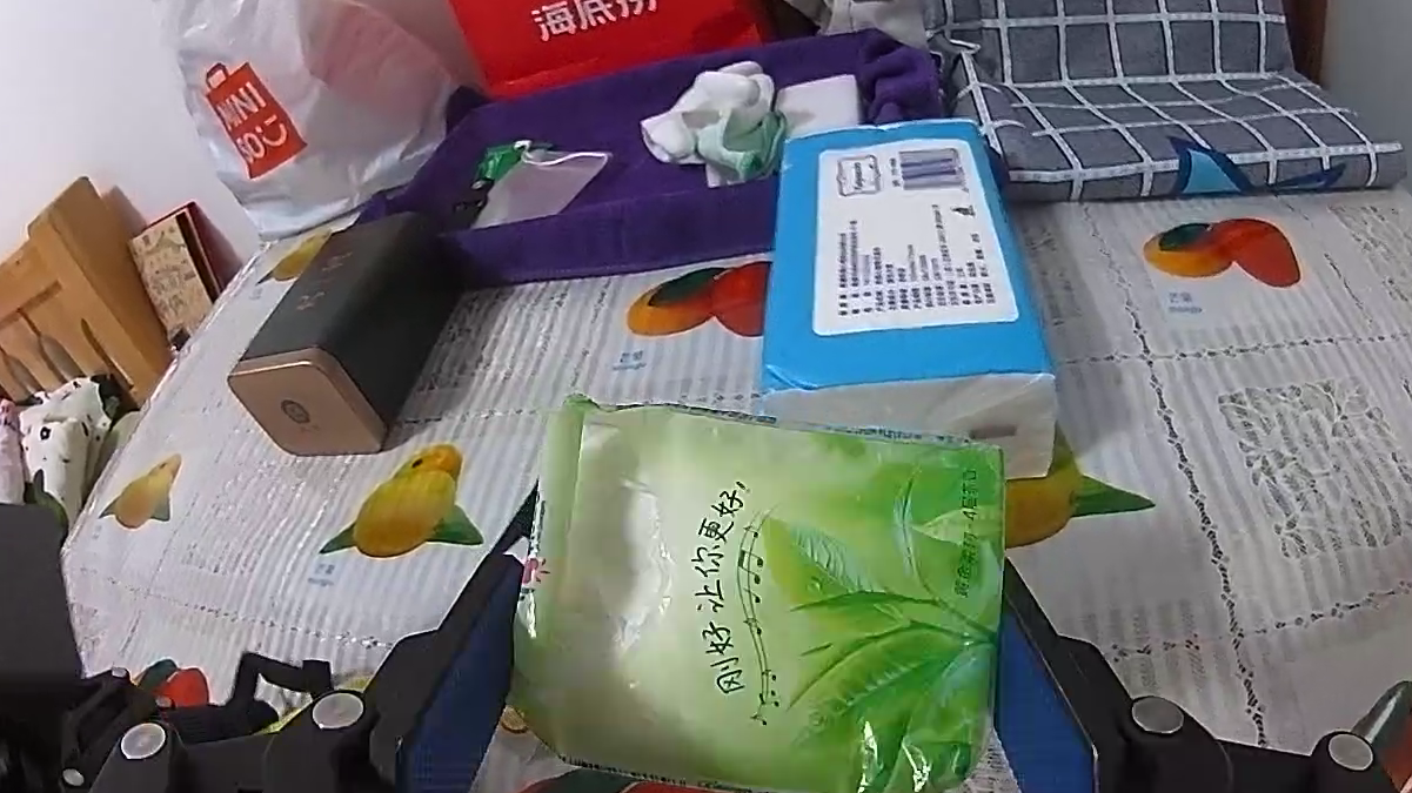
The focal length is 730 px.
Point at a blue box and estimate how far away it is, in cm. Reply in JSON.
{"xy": [899, 303], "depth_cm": 22.1}
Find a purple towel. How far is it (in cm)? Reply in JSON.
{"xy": [646, 213], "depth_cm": 35.1}
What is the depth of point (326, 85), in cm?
43.8
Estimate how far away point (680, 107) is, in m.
0.396
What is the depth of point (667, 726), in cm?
8.9
